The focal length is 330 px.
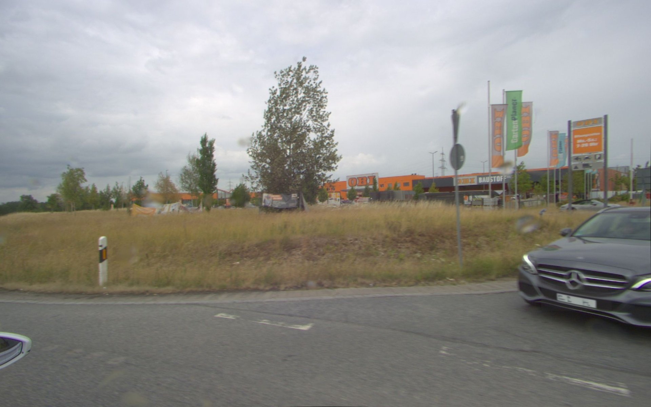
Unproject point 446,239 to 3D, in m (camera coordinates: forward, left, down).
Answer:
(11.43, -4.13, 1.00)

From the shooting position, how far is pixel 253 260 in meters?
9.35

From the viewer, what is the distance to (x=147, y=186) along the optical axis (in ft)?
148

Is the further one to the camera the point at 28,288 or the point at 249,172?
the point at 249,172

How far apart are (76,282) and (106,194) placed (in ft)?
210

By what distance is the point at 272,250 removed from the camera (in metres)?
9.99

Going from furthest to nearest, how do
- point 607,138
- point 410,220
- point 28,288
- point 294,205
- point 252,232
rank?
point 607,138
point 294,205
point 410,220
point 252,232
point 28,288

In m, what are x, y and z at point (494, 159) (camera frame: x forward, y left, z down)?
(23.91, -12.13, -3.43)

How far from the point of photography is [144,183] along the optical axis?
1760 inches

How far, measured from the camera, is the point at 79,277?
6873 mm

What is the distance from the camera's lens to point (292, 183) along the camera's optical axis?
885 inches

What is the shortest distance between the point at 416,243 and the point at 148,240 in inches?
357

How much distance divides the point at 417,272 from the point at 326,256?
258 centimetres

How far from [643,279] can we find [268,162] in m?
22.0

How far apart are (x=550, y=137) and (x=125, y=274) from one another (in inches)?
1959

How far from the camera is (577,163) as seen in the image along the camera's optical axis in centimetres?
2565

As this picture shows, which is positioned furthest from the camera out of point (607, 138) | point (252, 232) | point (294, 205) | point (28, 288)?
point (607, 138)

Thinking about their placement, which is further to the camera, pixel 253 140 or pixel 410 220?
pixel 253 140

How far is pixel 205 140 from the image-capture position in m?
27.6

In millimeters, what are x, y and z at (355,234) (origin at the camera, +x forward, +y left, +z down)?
(11000, -964, 778)

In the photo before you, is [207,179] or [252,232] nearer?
[252,232]

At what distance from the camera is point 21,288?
651cm

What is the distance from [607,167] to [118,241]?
3087 cm
